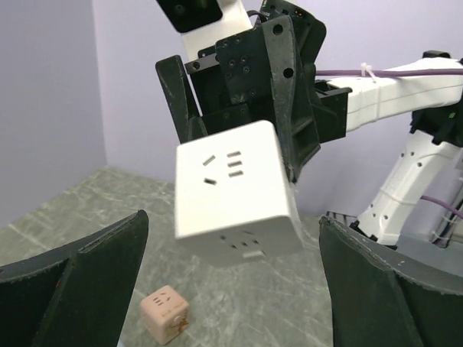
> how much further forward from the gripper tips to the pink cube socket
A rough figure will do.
5 centimeters
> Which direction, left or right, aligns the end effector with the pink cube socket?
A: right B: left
B
